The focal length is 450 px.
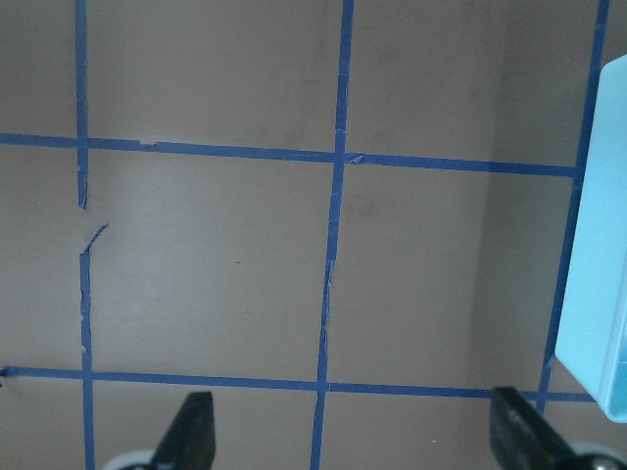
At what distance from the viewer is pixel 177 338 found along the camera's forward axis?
1.538ft

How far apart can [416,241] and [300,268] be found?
0.395 ft

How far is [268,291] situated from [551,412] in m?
0.334

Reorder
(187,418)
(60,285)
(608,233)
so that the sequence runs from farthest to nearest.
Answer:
(60,285), (608,233), (187,418)

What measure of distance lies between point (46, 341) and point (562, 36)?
591mm

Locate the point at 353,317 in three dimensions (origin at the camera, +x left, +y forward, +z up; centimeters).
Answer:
(-3.5, 46.8, -8.9)

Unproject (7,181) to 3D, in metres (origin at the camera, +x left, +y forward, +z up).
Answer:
(0.302, 0.437, 0.049)

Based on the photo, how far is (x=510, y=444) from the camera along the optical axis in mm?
130

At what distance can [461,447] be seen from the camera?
0.498 metres

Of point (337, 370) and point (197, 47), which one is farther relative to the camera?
point (337, 370)

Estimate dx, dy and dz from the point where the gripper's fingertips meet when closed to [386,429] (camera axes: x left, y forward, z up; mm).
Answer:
(-62, 332, -155)

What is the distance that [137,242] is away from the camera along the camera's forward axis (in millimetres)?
450

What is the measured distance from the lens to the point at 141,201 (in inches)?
17.43

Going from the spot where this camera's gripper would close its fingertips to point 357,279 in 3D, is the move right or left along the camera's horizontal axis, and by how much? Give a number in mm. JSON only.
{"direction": "right", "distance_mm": 27}

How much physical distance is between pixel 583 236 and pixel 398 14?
0.912ft

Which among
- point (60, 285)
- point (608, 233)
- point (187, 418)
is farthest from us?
point (60, 285)

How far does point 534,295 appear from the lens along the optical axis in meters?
0.467

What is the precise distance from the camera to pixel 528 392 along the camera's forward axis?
0.486m

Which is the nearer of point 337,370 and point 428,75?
point 428,75

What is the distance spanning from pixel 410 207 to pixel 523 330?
17.9cm

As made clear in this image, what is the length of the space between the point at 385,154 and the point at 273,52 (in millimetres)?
141

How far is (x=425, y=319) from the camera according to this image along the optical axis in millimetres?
469

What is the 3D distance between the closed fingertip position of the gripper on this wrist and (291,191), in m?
0.303

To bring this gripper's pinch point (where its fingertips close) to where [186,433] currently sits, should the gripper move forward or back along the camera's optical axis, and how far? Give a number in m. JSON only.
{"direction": "back", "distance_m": 0.042}

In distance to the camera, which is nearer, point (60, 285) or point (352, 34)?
point (352, 34)

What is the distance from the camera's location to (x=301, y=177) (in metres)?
0.441

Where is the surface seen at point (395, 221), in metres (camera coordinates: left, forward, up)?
(-0.075, 0.450, 0.010)
